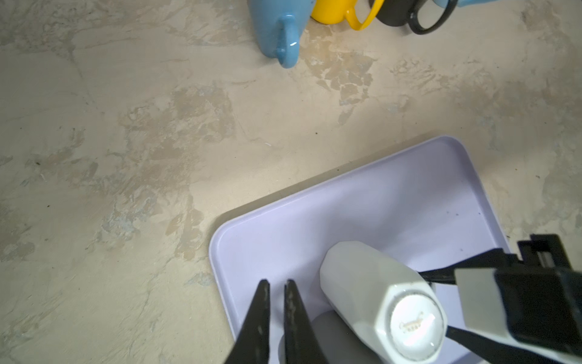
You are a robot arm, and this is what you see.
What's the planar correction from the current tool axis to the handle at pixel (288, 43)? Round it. 1 centimetre right, then 11 centimetres up.
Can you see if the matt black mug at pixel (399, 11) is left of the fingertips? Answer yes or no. No.
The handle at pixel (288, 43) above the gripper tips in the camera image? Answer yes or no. Yes.
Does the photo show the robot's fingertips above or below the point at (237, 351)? The robot's fingertips appear above the point at (237, 351) in the photo.
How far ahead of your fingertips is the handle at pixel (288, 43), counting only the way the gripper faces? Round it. 18 centimetres.
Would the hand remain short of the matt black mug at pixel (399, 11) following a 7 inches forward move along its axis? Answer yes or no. Yes.
